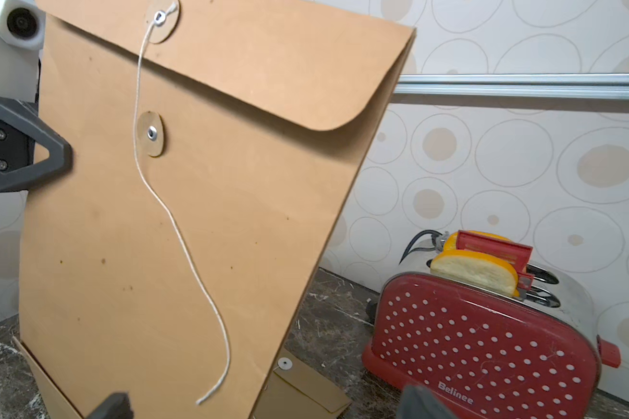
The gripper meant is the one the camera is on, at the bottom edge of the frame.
fingertips—the red toaster distance? [centimetres] Number only. -> 43.3
